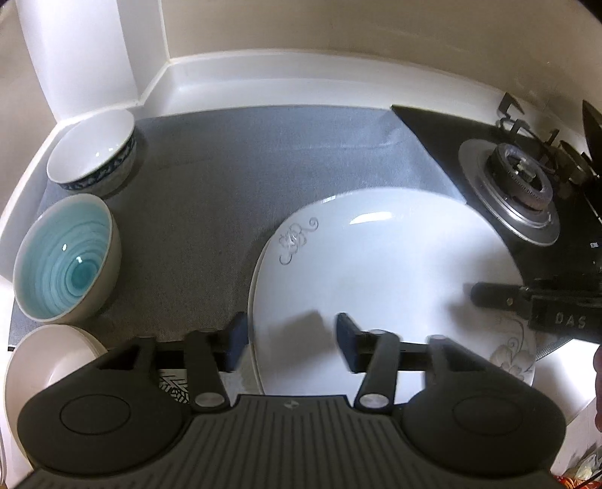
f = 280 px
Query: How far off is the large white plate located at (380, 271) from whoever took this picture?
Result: approximately 7.4 inches
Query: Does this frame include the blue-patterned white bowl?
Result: yes
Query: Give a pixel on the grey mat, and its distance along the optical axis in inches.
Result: (233, 176), 11.3 inches
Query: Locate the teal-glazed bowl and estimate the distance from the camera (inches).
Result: (63, 259), 8.7 inches
